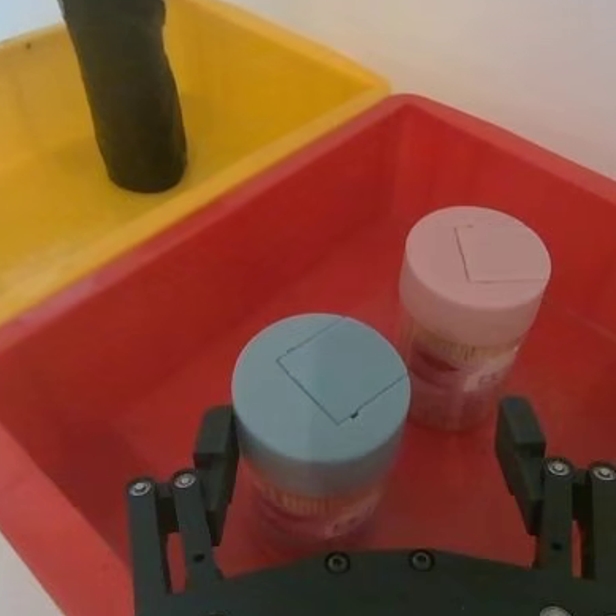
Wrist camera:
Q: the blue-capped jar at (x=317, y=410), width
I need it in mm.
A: 48 millimetres.
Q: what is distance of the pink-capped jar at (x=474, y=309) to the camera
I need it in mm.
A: 199 millimetres.
